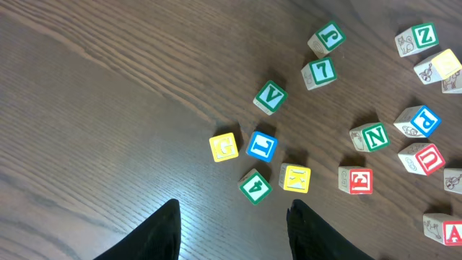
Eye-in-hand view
For the fingers to line up with the yellow block seen at (446,63), the hand should shift 270 mm right.
Distance from the fingertips to the yellow cube seen at (224,146): 189 mm.
The yellow block seen at (446,63) has a depth from the camera of 293 mm.
Projected onto the approach axis, the distance from the fingertips to the blue-faced cube seen at (262,145) comes to 177 mm.
Looking through the wrist camera, the vertical separation between the gripper's forward line and the yellow block seen at (446,63) is 18 mm up.
The lateral move that lines the hand up with the blue-faced cube seen at (262,145) is 36 mm right.
